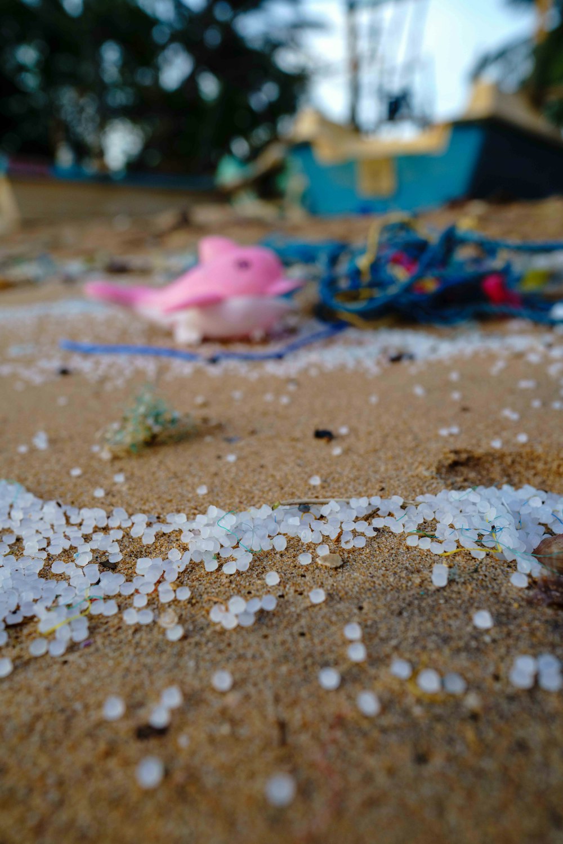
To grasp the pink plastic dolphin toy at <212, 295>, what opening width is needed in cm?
Just about 5 cm.

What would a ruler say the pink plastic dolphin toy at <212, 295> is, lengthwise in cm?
Approximately 10 cm.

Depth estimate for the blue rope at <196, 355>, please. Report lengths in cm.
It's 26 cm away.

